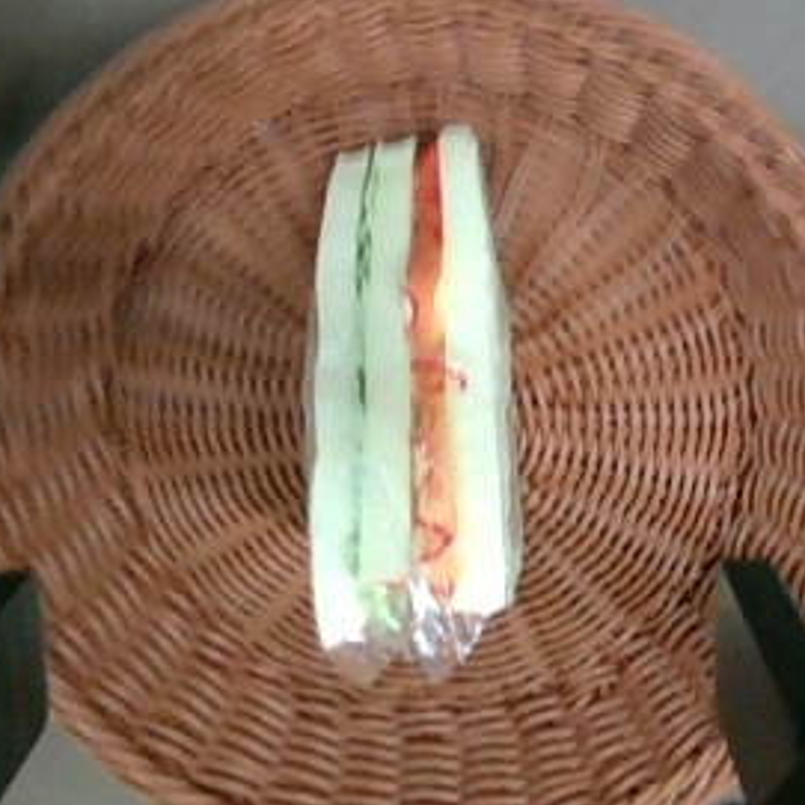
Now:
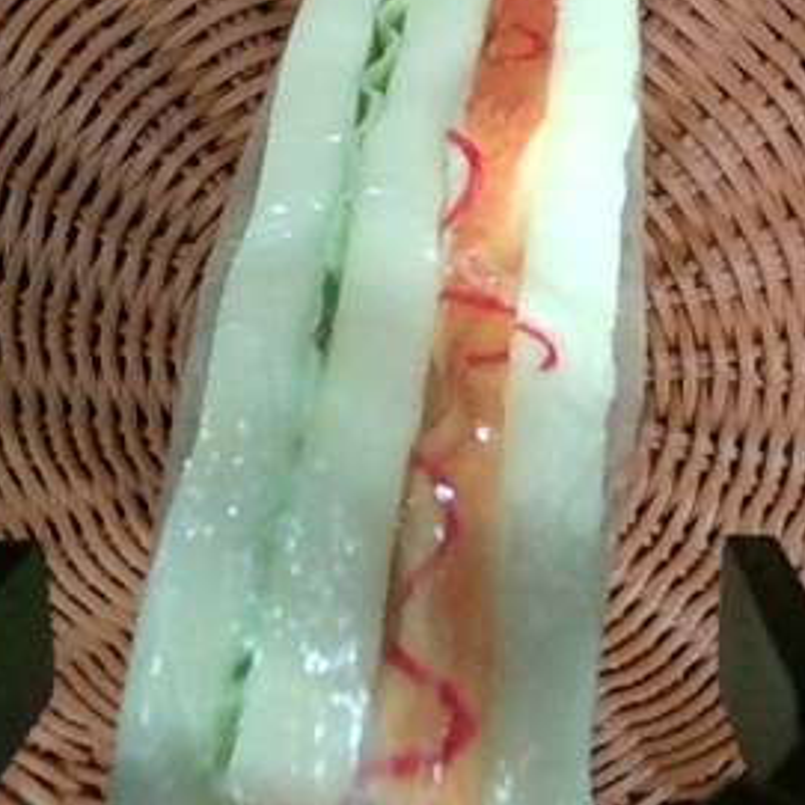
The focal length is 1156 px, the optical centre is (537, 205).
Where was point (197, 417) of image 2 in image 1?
[316, 444]
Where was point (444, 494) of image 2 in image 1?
[425, 452]
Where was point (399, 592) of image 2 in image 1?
[415, 495]
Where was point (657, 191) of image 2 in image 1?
[531, 283]
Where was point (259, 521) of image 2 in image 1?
[350, 477]
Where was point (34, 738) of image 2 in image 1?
on the gripper
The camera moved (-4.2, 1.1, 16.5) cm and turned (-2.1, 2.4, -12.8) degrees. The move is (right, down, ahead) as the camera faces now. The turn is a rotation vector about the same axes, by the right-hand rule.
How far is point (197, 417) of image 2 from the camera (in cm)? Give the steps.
Same point in image 1: (316, 444)
Lens distortion: small
Corrected for the turn = (316, 444) rotated by (2.1, -2.4, 12.8) degrees = (224, 342)
Shift in y = 342 - 417 = -75 px
Pixels from centre = 342 - 205 = 137 px
Depth = (focal length * move down - pixels from centre * move ahead) / shift = (1156 * 1.1 - 137 * 16.5) / (-75) = (1271.6 - 2260.5) / (-75) = -988.9 / (-75) = 13.2 cm
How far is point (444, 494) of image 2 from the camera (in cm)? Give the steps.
Same point in image 1: (425, 452)
Lens distortion: small
Corrected for the turn = (425, 452) rotated by (2.1, -2.4, 12.8) degrees = (330, 373)
Shift in y = 373 - 494 = -121 px
Pixels from centre = 373 - 205 = 168 px
Depth = (focal length * move down - pixels from centre * move ahead) / shift = (1156 * 1.1 - 168 * 16.5) / (-121) = (1271.6 - 2772) / (-121) = -1500.4 / (-121) = 12.4 cm
